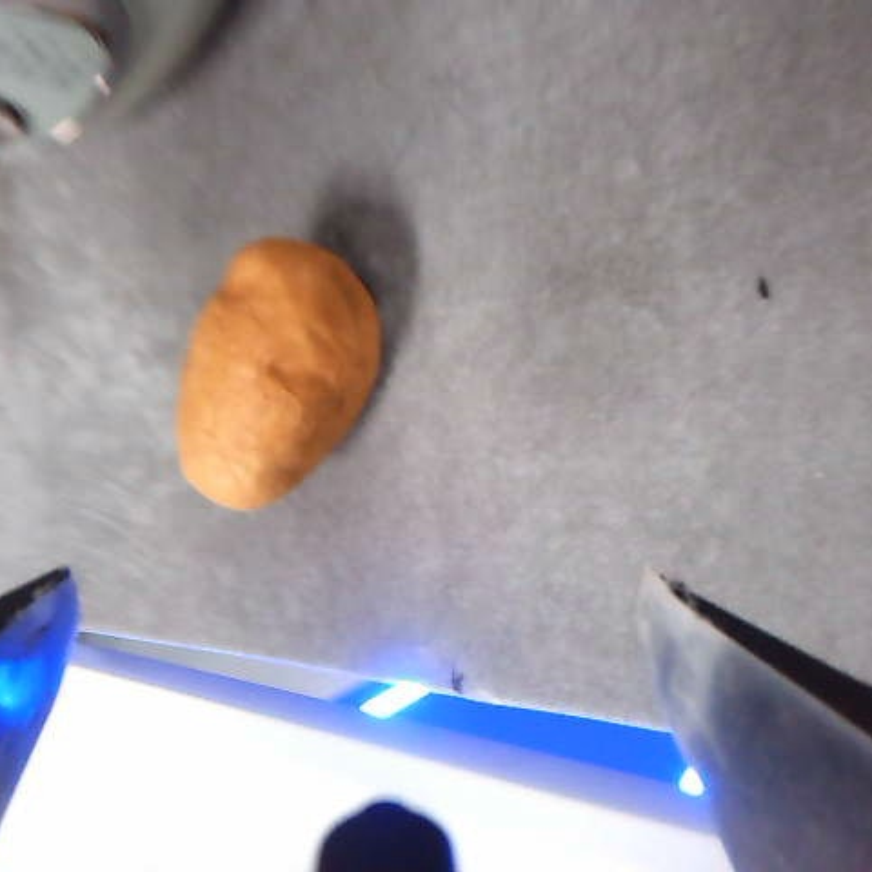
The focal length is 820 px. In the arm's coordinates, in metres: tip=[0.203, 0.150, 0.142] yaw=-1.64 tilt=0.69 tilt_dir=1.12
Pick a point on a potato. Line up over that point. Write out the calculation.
Potato: at (282, 362)
Going straight down, the gripper lands at: (649, 478)
Gap right in the image ≈ -0.097 m
Gap up in the image ≈ 0.032 m
Image right, in the arm's axes = (cos(yaw), sin(yaw)) = (cos(-1.64), sin(-1.64)) = (-0.069, -0.998)
Image up, in the arm's axes = (-sin(yaw), cos(yaw)) = (0.998, -0.069)
Move = gap right · image right + gap up · image up = -0.097 · (-0.069, -0.998) + 0.032 · (0.998, -0.069) = (0.039, 0.095) m
New position = tip + move = (0.203, 0.150) + (0.039, 0.095) = (0.242, 0.245) m
Length of the move = √(0.039² + 0.095²) = 0.103 m
Lined up already (within 0.02 m)? 0.103 ≥ 0.02, so no
